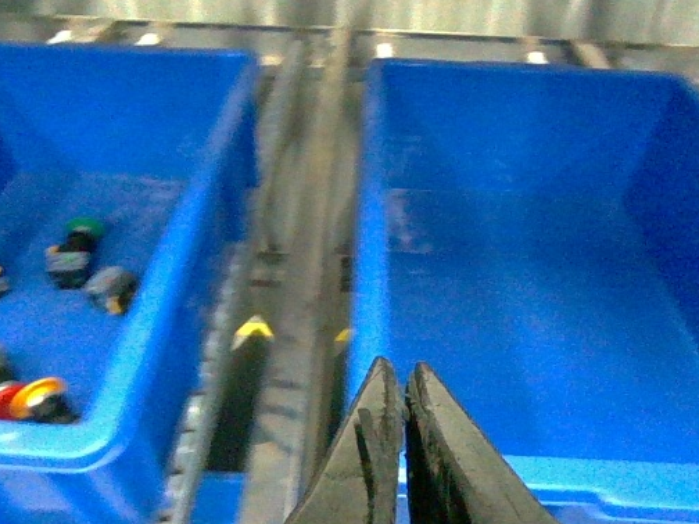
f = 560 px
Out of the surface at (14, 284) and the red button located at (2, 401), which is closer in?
the red button located at (2, 401)
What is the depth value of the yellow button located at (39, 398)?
Looks like 17.0 inches.
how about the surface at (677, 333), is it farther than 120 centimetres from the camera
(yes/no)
No.
